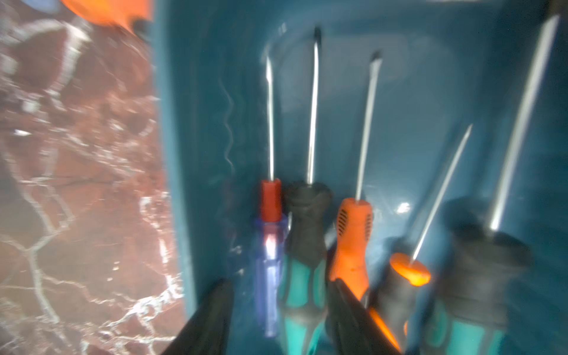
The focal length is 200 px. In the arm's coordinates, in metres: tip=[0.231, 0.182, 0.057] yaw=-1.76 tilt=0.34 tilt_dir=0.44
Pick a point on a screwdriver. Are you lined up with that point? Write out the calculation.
Screwdriver: at (302, 307)
Spot straight below the gripper: (285, 270)
Gap right in the picture ≈ 0.011 m
Gap up in the picture ≈ -0.014 m
Picture right, in the arm's axes = (cos(yaw), sin(yaw)) = (cos(-1.76), sin(-1.76)) = (-0.188, -0.982)
Picture up, in the arm's axes = (-sin(yaw), cos(yaw)) = (0.982, -0.188)
Move = gap right * picture right + gap up * picture up = 0.011 * (-0.188, -0.982) + (-0.014) * (0.982, -0.188) = (-0.016, -0.008) m
Target = tip + move = (0.231, 0.182) + (-0.016, -0.008) = (0.215, 0.174) m
Length of the move = sqrt((-0.016)^2 + (-0.008)^2) = 0.018 m
Lined up (within 0.02 m)? 0.018 < 0.02, so yes
